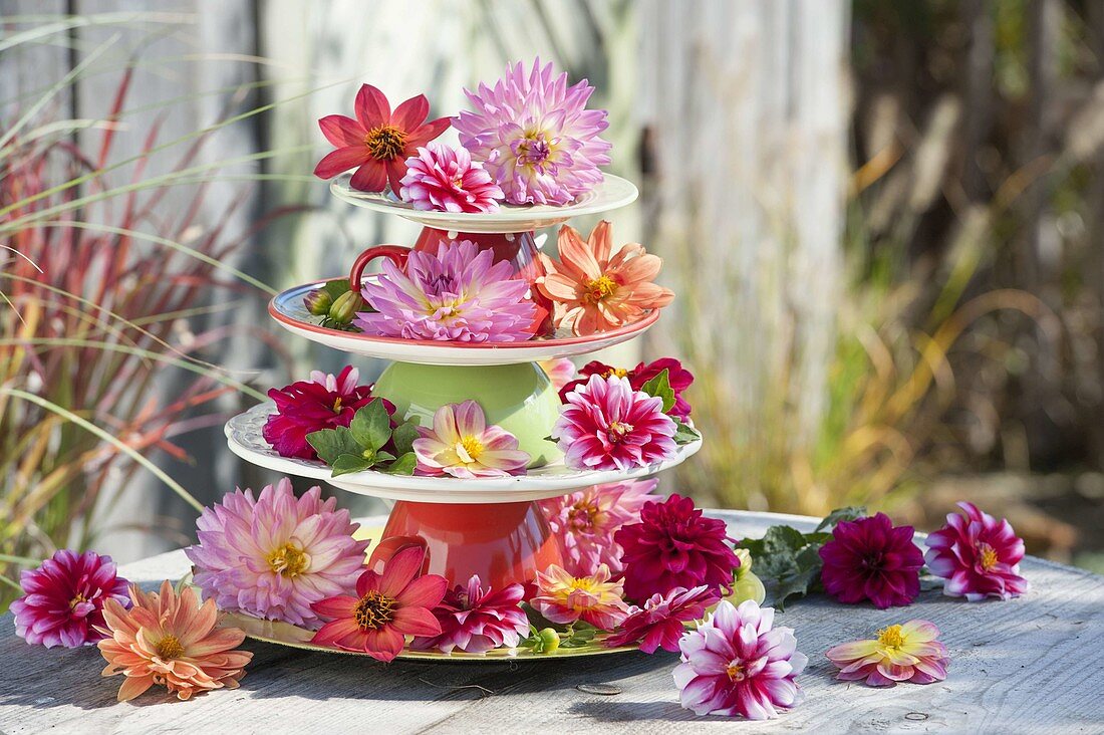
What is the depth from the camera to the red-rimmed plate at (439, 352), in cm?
177.9
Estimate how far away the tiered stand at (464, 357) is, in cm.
181.8
